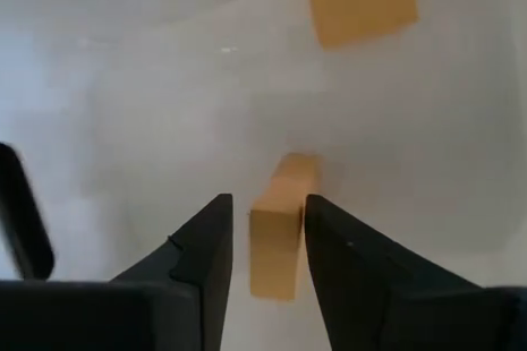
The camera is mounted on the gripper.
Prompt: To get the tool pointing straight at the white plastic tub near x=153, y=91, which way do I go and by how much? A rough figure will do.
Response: 2 in left; 1 in up

